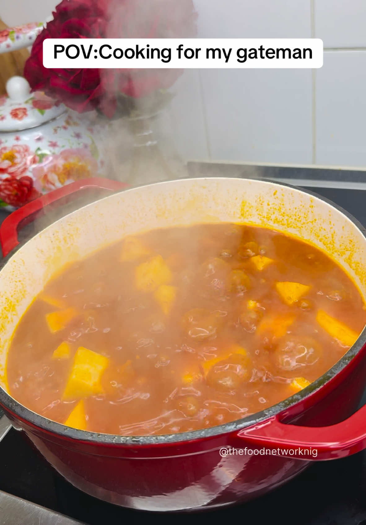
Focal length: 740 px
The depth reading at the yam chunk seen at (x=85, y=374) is 51.9 centimeters.
